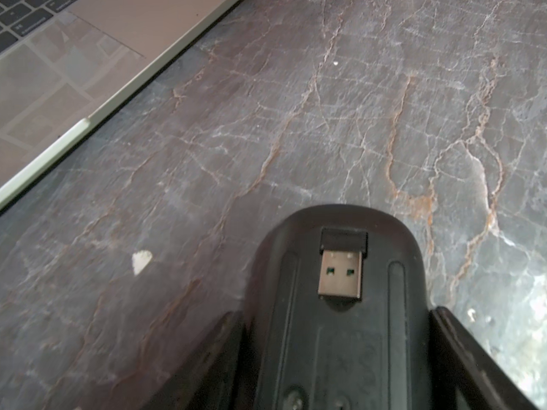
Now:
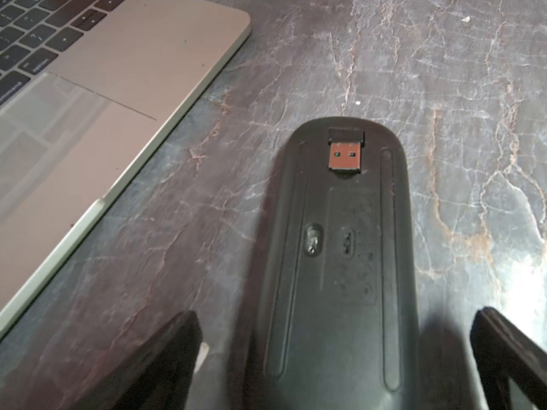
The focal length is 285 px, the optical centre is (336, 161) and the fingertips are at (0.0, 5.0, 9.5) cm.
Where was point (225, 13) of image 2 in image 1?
out of view
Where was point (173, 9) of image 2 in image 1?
out of view
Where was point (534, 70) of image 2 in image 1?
[524, 47]
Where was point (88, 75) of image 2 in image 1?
[100, 16]
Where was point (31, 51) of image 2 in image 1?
out of view
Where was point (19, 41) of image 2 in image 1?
out of view
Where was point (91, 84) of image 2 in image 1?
[101, 23]
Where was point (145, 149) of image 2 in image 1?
[131, 82]
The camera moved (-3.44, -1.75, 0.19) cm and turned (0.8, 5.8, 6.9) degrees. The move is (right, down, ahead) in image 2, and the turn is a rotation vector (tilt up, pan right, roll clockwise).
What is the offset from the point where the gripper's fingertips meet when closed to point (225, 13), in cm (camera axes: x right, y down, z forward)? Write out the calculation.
In image 1: out of view, so can't triangulate
Depth by eye: about 18.1 cm
Right of the camera: about -7.0 cm
Down from the camera: about -8.8 cm
From the fingertips = (right, down, depth) - fingertips = (-7.0, -8.8, 18.1) - (0.0, 5.0, 9.5) = (-7.0, -13.8, 8.6) cm
Between the fingers? no
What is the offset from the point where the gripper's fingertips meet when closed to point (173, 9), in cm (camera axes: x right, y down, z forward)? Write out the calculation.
In image 1: out of view, so can't triangulate
Depth by eye: about 18.6 cm
Right of the camera: about -10.6 cm
Down from the camera: about -9.3 cm
From the fingertips = (right, down, depth) - fingertips = (-10.6, -9.3, 18.6) - (0.0, 5.0, 9.5) = (-10.6, -14.3, 9.1) cm
Between the fingers? no
